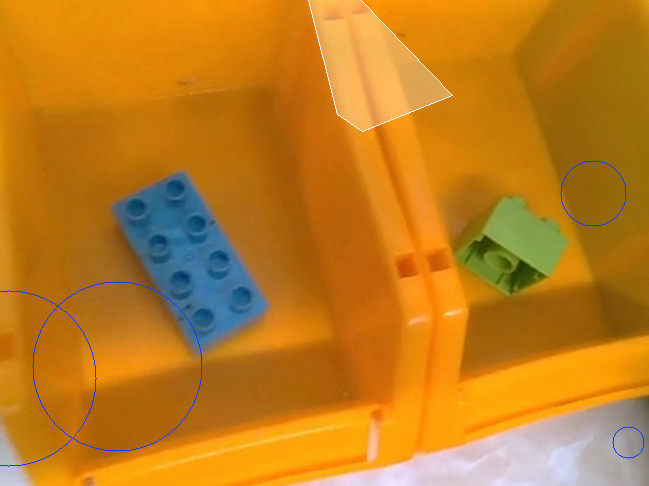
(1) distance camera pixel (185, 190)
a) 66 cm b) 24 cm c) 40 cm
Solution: b
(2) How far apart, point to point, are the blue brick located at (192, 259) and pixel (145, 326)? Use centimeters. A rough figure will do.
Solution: 3 cm.
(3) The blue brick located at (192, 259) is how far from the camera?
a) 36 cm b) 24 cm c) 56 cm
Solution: b
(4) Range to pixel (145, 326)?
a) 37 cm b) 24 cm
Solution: b
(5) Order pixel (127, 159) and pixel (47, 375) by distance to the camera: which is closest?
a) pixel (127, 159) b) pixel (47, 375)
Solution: b
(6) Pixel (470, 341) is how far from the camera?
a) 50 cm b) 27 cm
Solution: b
